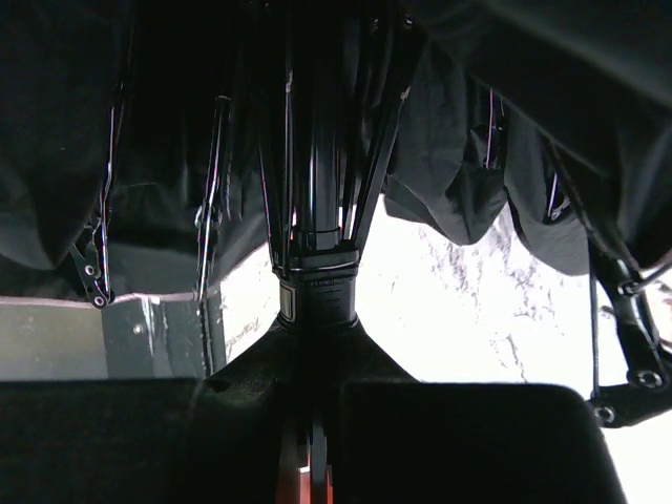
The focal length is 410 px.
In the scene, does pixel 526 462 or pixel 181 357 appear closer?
pixel 526 462

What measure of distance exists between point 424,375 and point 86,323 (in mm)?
393

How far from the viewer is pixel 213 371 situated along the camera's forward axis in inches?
18.26

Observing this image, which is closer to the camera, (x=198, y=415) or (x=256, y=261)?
(x=198, y=415)

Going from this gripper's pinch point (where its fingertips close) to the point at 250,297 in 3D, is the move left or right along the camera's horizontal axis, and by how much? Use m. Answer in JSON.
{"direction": "left", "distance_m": 0.092}

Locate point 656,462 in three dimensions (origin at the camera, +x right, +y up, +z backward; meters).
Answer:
(0.309, -0.202, -0.397)

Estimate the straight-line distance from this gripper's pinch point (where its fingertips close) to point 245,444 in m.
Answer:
0.101

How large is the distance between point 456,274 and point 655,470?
0.268m

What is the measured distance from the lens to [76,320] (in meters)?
0.484

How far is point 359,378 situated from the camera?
0.255ft

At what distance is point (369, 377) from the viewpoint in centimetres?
7.8

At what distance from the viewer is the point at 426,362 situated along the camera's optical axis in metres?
0.428

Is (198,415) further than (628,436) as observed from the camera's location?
No

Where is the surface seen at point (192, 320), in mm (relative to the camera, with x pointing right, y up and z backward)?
(-166, -76, -467)

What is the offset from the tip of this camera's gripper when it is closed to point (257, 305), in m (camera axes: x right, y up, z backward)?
(-0.083, -0.036, -0.306)

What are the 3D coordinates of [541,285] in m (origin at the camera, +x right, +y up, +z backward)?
(0.203, -0.031, -0.411)

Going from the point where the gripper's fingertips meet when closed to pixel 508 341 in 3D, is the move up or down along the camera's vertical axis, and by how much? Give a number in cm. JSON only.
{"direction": "down", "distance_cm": 6.9}

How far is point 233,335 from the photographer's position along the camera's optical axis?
1.506 feet

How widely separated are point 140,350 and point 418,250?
33.5 cm

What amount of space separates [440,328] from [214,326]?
24.7cm

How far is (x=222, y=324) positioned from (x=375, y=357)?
0.401 m

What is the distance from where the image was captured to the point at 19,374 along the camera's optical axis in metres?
0.493

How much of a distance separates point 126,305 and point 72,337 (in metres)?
0.081

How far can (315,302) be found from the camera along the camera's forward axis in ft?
0.330

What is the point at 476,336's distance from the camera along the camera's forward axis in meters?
0.421
